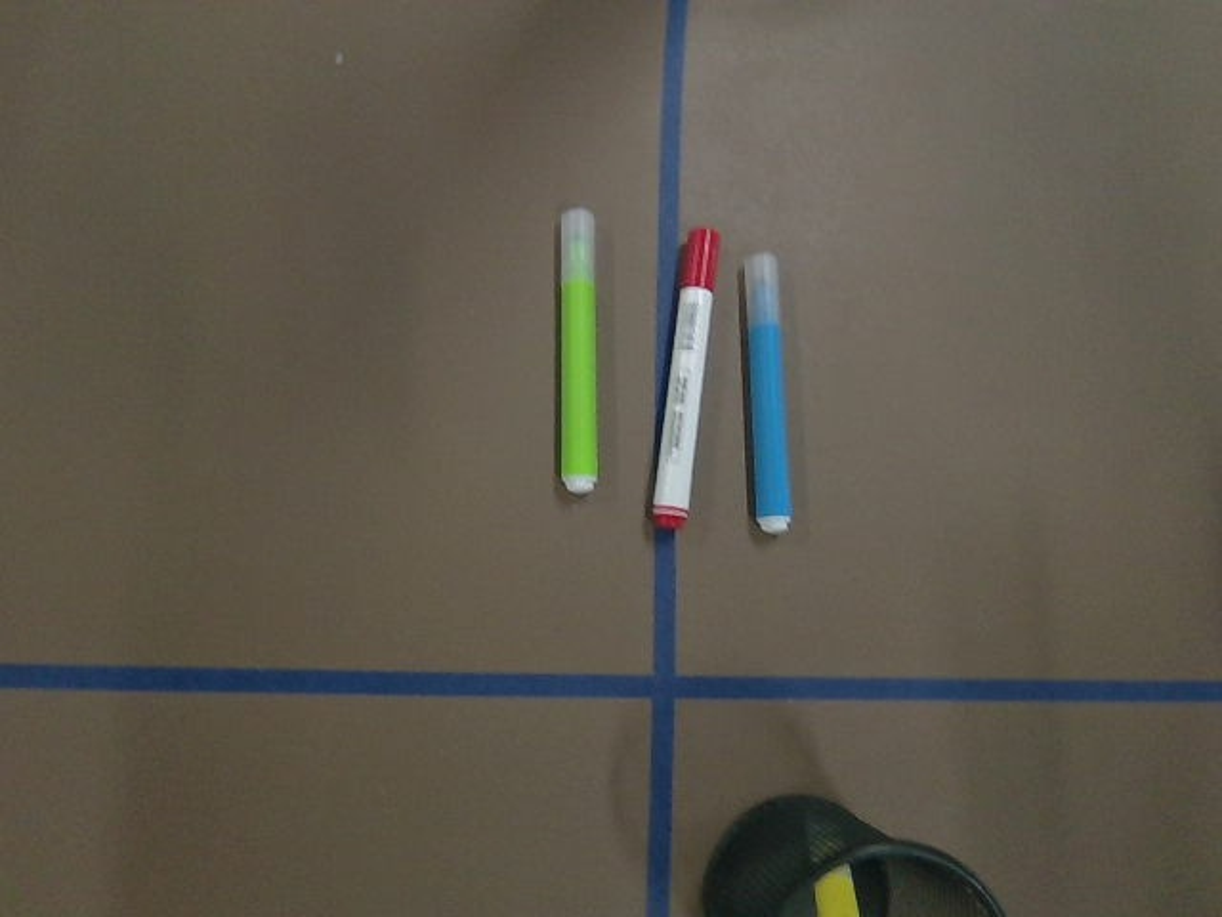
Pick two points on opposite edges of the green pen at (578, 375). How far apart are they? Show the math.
Actual span ≈ 13.8 cm
Edge pixels: (578, 209), (578, 493)
Span in the image = 493 − 209 = 284 px
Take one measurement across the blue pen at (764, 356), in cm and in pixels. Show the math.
Actual span ≈ 13.6 cm
Edge pixels: (759, 255), (775, 533)
Span in the image = √((775 − 759)² + (533 − 255)²) = 278 px
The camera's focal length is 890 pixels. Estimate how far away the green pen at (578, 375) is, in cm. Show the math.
Depth = focal length × actual span ÷ span in the image = 890 × 13.8 ÷ 284 = 43.2 cm
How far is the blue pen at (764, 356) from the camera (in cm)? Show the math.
Depth = focal length × actual span ÷ span in the image = 890 × 13.6 ÷ 278 = 43.5 cm
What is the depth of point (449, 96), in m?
0.425
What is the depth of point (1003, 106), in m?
0.468
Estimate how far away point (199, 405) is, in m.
0.384
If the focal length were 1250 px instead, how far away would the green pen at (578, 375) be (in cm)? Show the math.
Depth = focal length × actual span ÷ span in the image = 1250 × 13.8 ÷ 284 = 60.7 cm
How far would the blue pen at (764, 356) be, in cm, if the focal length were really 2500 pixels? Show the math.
Depth = focal length × actual span ÷ span in the image = 2500 × 13.6 ÷ 278 = 122.3 cm
